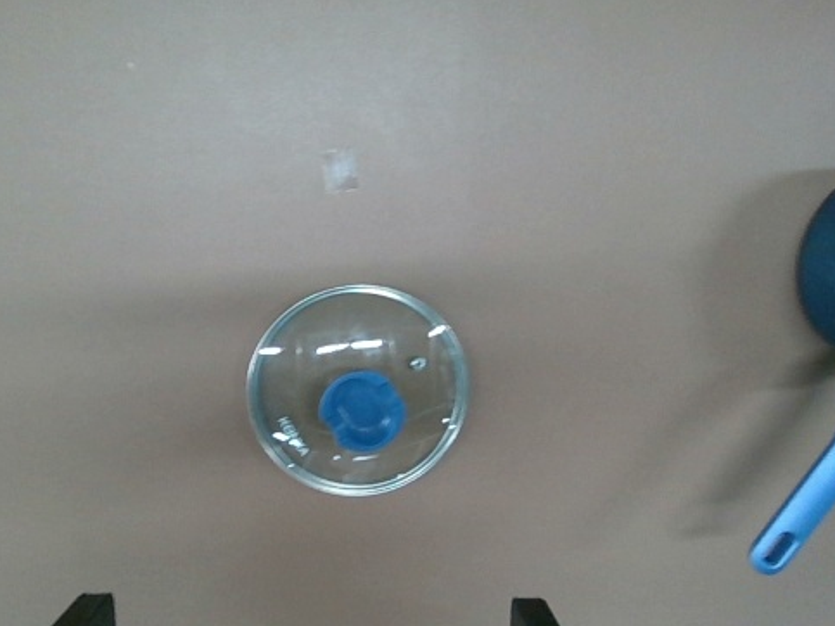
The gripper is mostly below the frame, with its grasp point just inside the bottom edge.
### Which way and how far, on each of its three axes, should the hand travel to reach the lid? Use cm. Reply in plain English.
0.9 centimeters to the right, 1.1 centimeters up and 31.7 centimeters forward to reach the lid.

